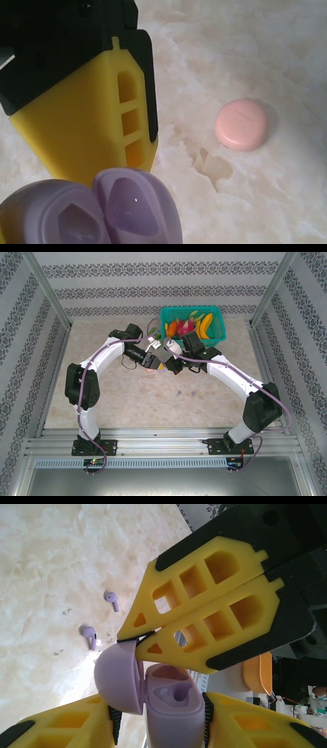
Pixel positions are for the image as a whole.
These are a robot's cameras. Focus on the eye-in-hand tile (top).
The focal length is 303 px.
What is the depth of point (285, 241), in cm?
25.1
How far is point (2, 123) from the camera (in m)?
0.368
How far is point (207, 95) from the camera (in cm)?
31.1
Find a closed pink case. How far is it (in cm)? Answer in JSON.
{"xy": [241, 124], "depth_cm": 27.1}
